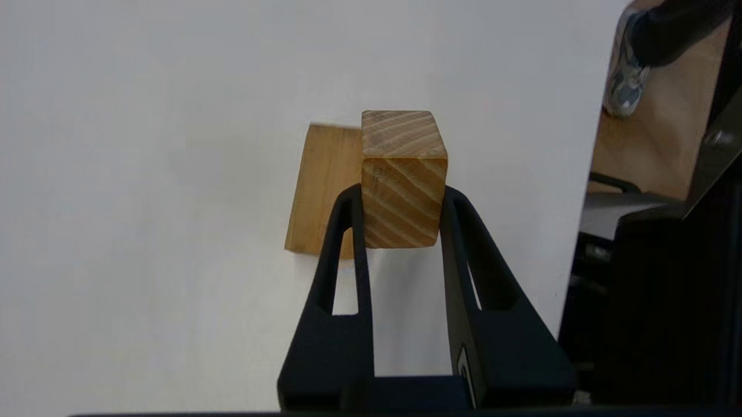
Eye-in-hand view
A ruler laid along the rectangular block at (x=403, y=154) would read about 4.7 centimeters.
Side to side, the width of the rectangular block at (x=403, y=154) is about 2.6 centimeters.
